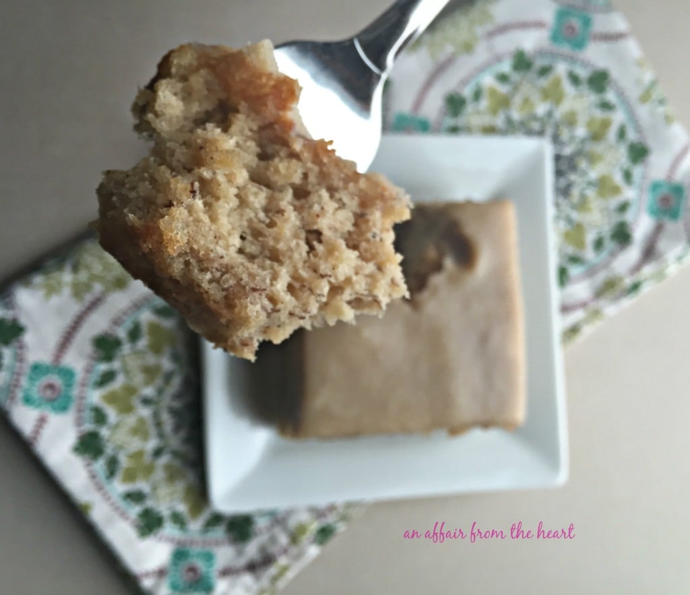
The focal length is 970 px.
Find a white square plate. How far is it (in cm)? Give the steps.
Position in the image: (435, 455)
Endpoints: (303, 505), (551, 157)
Size in the image = √((551 - 303)² + (505 - 157)²) = 427 px
True size ≈ 17.5 cm
Distance from the camera = focal length × true size / size in the image = 970 × 17.5 / 427 = 39.8 cm
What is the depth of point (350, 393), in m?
0.375
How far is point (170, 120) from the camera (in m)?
0.294
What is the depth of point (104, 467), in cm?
39.4
